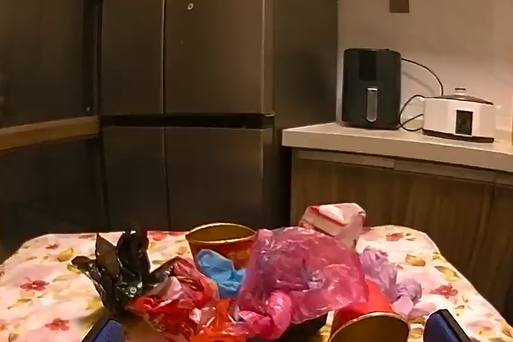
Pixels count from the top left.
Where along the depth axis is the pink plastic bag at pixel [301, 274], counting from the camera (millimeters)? 326
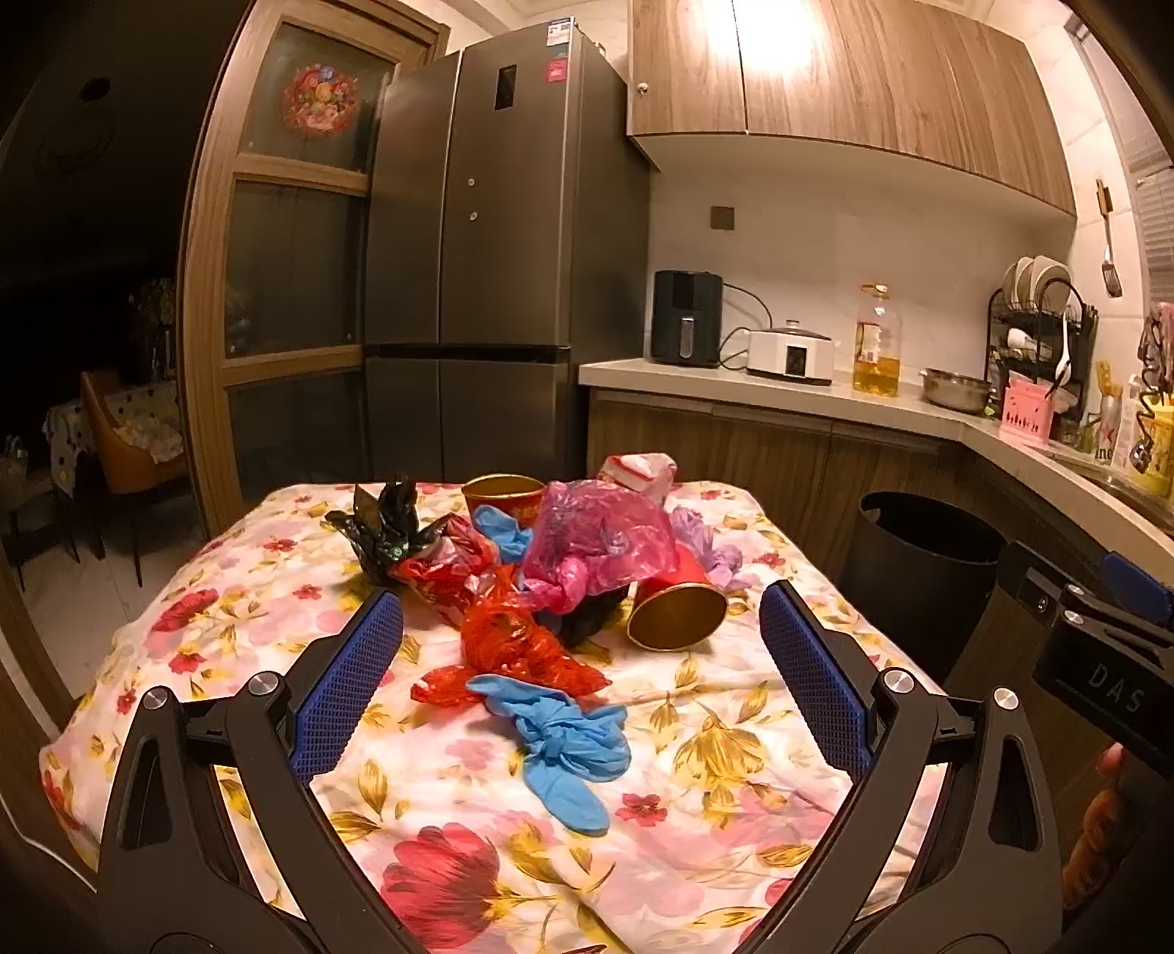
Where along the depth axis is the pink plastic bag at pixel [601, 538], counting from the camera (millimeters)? 324
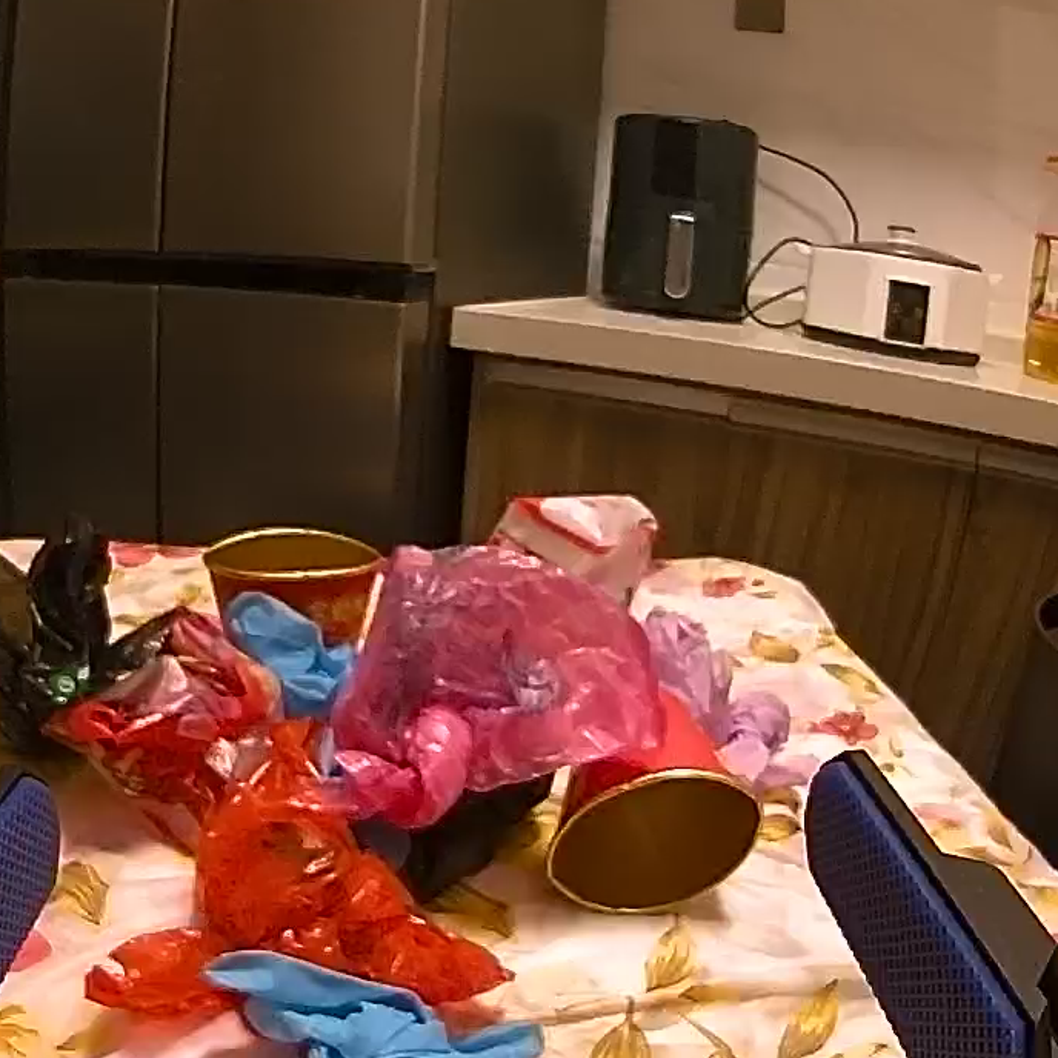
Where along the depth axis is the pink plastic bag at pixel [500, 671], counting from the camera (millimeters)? 321
